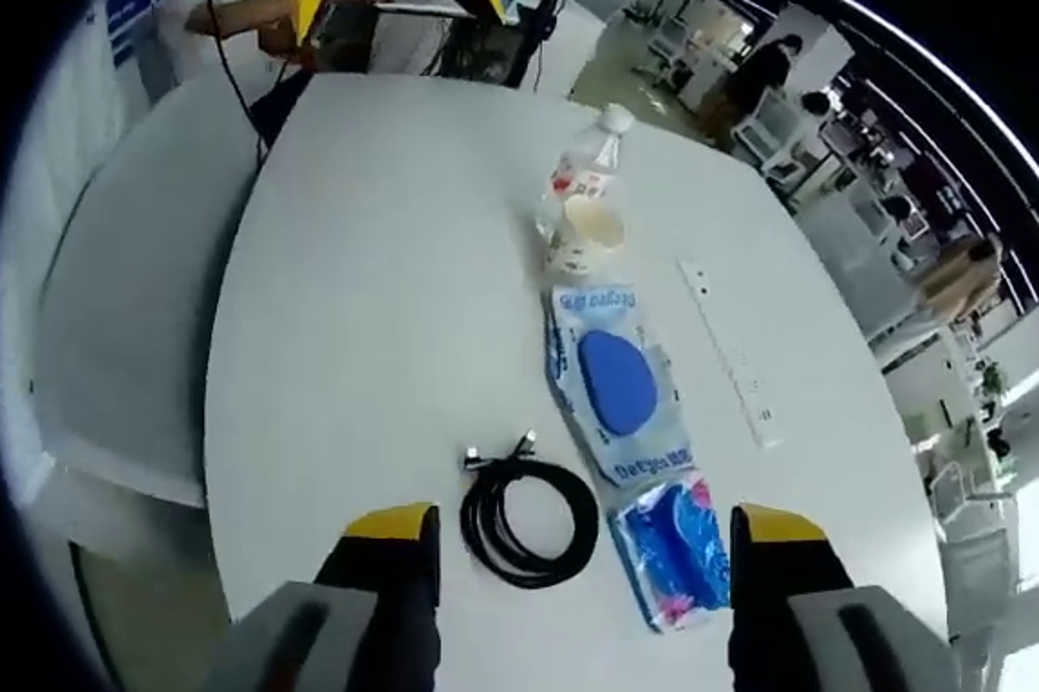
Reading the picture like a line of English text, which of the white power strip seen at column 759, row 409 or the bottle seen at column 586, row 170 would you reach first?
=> the bottle
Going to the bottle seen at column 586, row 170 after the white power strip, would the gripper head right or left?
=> left
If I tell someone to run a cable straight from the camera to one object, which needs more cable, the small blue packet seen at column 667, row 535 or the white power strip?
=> the white power strip
